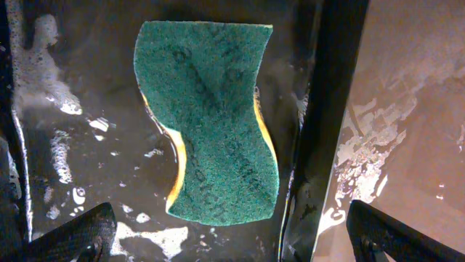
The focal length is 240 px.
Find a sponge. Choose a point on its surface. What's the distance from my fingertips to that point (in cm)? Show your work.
Where the fingertips would meet: pixel (231, 215), depth ~ 9.5 cm
Sponge: pixel (197, 57), depth ~ 12.0 cm
Forward = object depth - fingertip depth = 12.0 - 9.5 = 2.5 cm
Right of the fingertips ~ -1.7 cm
Down from the fingertips ~ -7.1 cm
Total distance = sqrt(forward**2 + right**2 + down**2) = sqrt(2.5**2 + (-1.7)**2 + (-7.1)**2) = 7.7 cm
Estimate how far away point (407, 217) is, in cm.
20.3
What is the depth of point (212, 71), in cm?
12.2
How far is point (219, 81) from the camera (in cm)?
12.3
